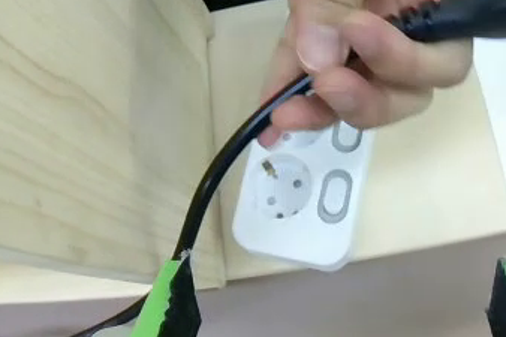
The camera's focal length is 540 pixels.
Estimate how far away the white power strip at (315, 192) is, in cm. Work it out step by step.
Real size ~ 7.2 cm
Edge pixels: (243, 178), (359, 201)
Size in pixels = sqrt((359 - 243)**2 + (201 - 178)**2) = 118 px
Depth = focal length * real size / size in pixels = 540 * 7.2 / 118 = 32.9 cm
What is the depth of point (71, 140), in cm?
17.6
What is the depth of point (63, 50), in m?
0.178
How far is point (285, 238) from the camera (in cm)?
30.0
